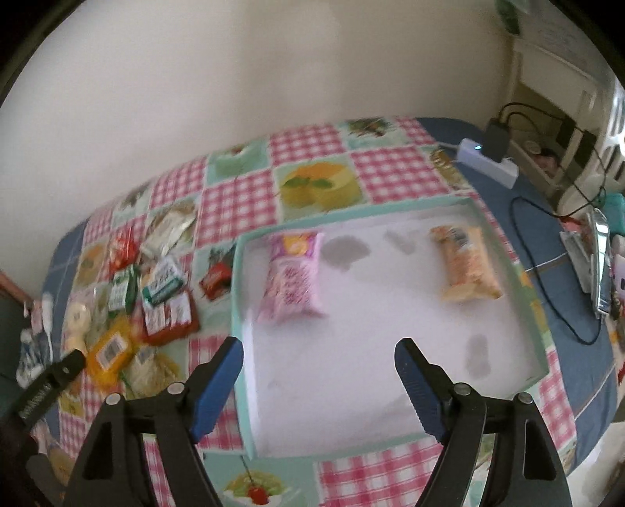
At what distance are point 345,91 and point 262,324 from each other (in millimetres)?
426

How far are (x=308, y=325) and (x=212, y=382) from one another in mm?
154

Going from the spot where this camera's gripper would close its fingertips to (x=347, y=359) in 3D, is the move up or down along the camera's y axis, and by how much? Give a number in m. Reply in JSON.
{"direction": "down", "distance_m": 0.040}

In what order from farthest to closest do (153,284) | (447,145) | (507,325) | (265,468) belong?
1. (447,145)
2. (153,284)
3. (507,325)
4. (265,468)

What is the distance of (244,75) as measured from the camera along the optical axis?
0.979 ft

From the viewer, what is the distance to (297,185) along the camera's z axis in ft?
1.065

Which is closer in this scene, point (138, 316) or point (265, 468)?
point (265, 468)

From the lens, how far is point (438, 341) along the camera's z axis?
200 mm

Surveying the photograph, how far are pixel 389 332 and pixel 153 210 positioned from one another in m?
0.422

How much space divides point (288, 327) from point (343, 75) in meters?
0.433

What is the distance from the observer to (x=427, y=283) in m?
0.230

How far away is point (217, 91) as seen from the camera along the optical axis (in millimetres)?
312

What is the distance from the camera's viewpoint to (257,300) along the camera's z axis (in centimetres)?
24.5

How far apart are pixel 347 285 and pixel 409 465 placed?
18.8 centimetres

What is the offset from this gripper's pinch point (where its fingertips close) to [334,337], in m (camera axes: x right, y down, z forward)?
(0.015, 0.022, 0.088)

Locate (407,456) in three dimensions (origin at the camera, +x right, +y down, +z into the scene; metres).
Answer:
(0.079, 0.159, 0.154)

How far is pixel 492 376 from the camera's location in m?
0.172

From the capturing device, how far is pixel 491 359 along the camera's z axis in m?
0.180

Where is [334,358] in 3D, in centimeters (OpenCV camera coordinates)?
(1.6, 7.6, 20.7)

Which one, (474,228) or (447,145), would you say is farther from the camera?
(447,145)

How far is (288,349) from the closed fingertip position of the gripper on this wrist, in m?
0.098

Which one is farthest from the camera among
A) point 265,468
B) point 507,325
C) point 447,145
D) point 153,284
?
point 447,145

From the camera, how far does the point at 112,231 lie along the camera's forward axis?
1.156 feet

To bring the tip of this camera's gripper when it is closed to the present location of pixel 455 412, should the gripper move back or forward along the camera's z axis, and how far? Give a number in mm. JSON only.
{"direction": "back", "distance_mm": 71}

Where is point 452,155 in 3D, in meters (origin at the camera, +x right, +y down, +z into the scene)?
(0.235, -0.206, 0.330)

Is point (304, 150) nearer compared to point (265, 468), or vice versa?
point (265, 468)

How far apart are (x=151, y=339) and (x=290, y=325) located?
161mm
